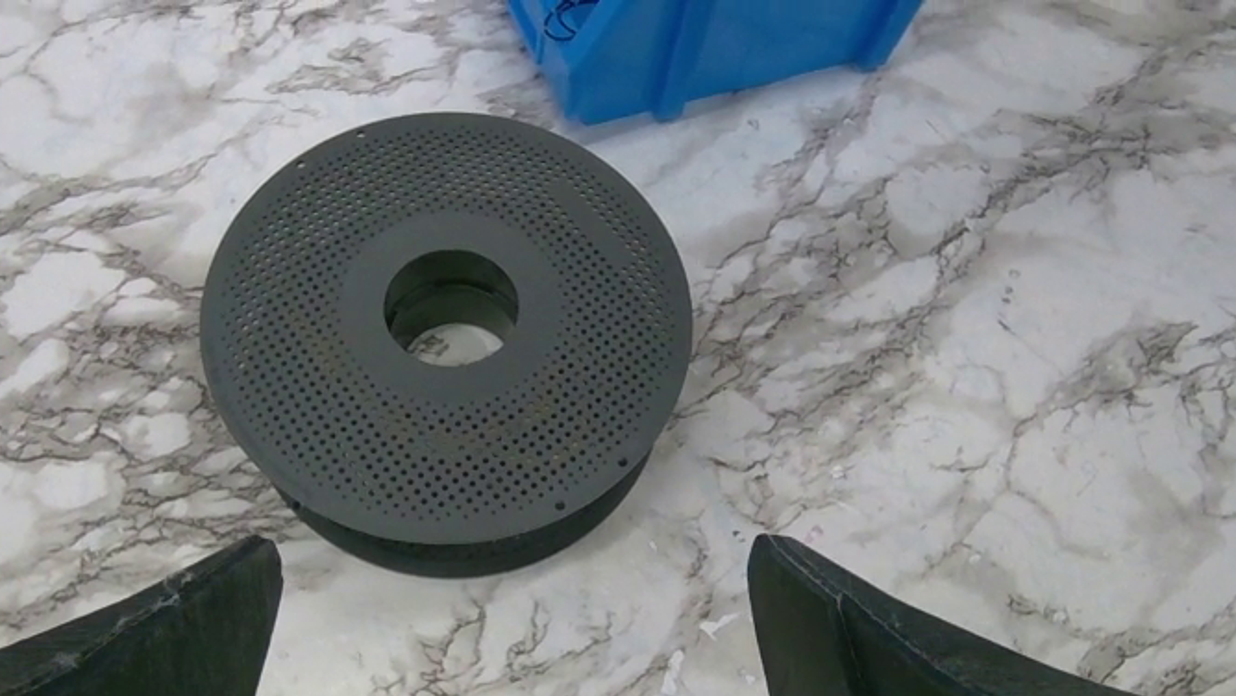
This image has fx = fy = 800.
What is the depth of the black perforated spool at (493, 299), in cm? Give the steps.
Physical size ≈ 19.5 cm
Endpoints: (276, 484), (629, 185)
Size in pixels = sqrt((629 - 276)^2 + (484 - 185)^2) = 463 px
Distance = focal length * physical size / size in pixels = 800 * 19.5 / 463 = 33.7 cm
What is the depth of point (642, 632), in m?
0.35
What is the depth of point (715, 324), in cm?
40.9
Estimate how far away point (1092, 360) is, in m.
0.42
